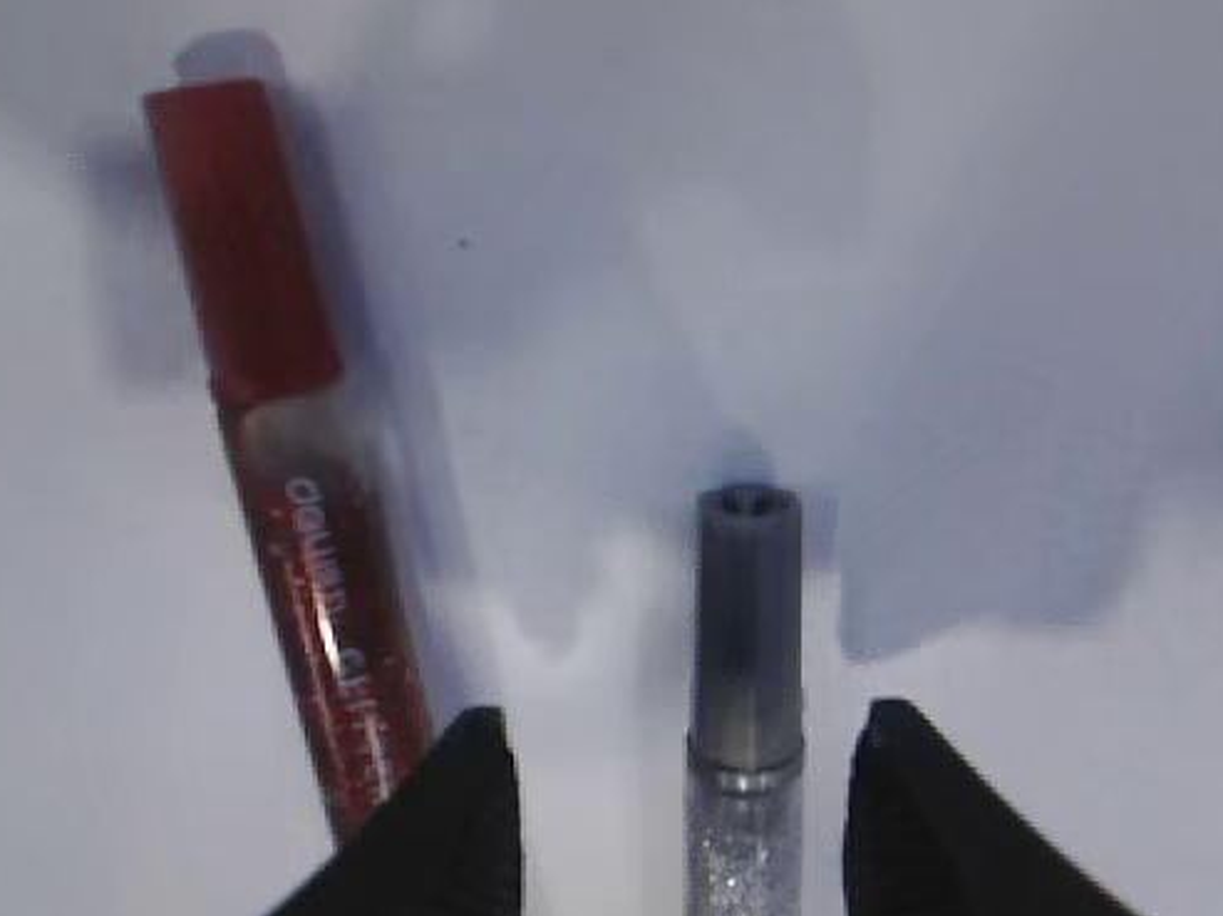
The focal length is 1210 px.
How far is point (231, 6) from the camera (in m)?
0.130
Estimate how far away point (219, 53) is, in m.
0.131
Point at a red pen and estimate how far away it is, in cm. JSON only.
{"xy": [289, 418], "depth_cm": 13.1}
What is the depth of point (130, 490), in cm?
14.9
